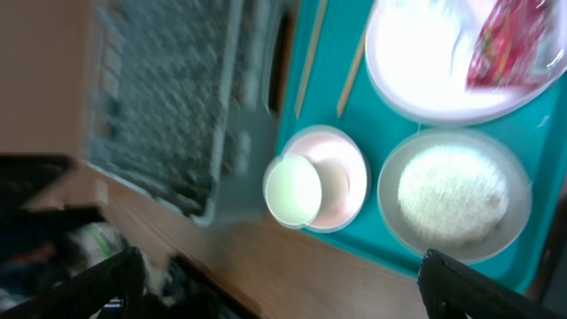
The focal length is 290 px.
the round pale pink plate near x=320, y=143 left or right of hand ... right
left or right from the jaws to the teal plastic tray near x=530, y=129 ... right
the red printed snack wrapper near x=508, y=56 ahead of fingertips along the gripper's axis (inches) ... 8.0
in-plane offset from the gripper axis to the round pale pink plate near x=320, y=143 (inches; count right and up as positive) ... 1.8, -2.4
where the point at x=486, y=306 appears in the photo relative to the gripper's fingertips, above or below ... below
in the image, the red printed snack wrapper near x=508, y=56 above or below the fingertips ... above
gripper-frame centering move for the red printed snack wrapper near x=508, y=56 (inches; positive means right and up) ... 8.1, 1.9
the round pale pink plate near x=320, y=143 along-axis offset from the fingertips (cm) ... 26.1
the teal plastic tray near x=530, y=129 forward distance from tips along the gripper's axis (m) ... 0.178
